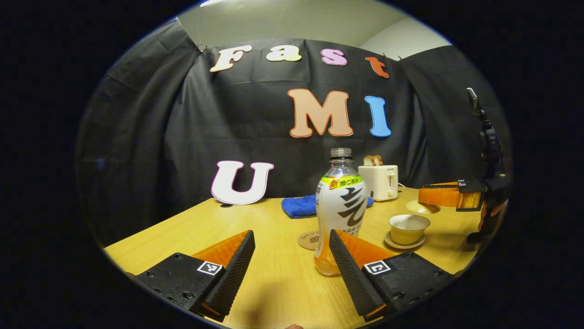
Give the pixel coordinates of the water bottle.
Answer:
(340,213)

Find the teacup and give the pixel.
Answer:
[409,228]

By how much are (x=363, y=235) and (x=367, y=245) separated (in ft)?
0.645

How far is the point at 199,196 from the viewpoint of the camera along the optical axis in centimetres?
61.6

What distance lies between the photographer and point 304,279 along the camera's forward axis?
0.137 m

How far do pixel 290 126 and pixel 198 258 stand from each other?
705mm

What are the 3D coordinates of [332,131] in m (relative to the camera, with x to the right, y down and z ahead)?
(0.206, -0.193, 0.726)

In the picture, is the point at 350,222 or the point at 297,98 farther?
the point at 297,98

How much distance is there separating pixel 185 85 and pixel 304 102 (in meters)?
0.726

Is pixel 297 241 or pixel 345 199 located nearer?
pixel 345 199

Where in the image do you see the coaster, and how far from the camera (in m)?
(310, 240), 0.246 m

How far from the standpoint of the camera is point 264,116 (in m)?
0.684

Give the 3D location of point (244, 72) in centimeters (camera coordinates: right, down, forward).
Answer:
(-27.2, -60.3, 66.4)

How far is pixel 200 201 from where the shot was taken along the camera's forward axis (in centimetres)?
61.6

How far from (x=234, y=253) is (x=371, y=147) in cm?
84.0

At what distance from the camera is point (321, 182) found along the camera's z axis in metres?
0.155

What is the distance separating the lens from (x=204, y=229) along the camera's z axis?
0.272 metres

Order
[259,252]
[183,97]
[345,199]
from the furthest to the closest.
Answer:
[183,97] > [259,252] > [345,199]

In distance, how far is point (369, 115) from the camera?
774 millimetres

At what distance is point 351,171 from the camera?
0.148 meters
